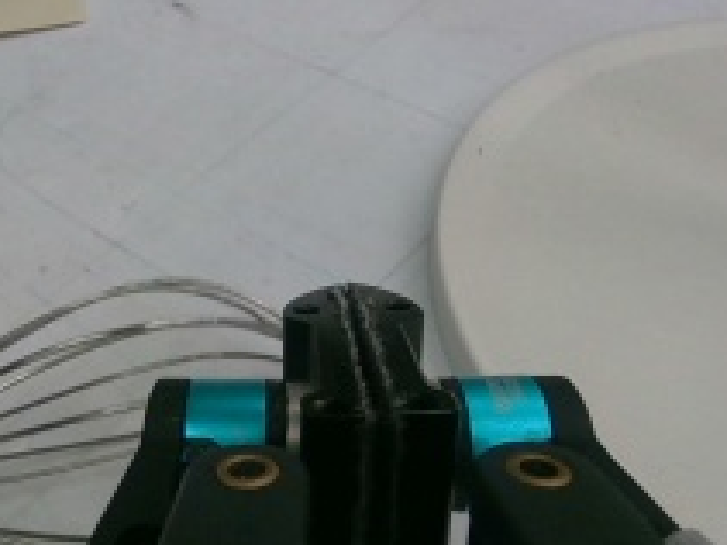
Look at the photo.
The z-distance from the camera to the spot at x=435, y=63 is 264mm.
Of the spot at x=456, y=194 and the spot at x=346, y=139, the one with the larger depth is the spot at x=346, y=139.
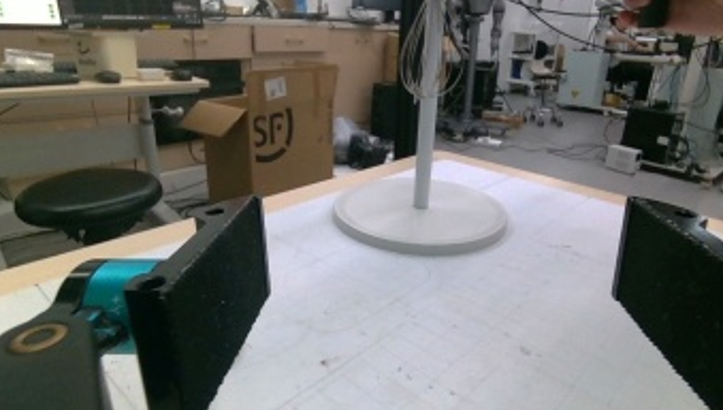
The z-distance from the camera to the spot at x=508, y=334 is 349mm.
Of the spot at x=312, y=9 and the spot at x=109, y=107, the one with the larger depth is the spot at x=312, y=9.
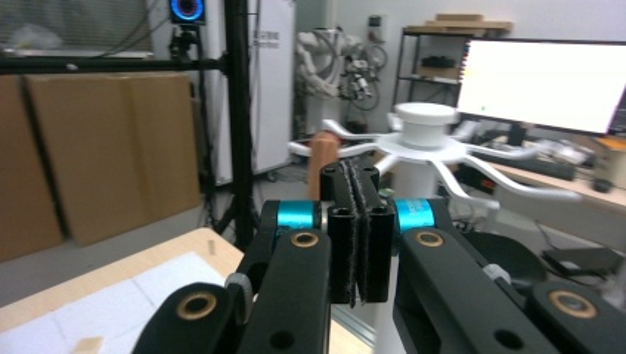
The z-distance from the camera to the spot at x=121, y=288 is 613mm.
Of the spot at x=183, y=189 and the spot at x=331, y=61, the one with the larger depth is the spot at x=331, y=61.
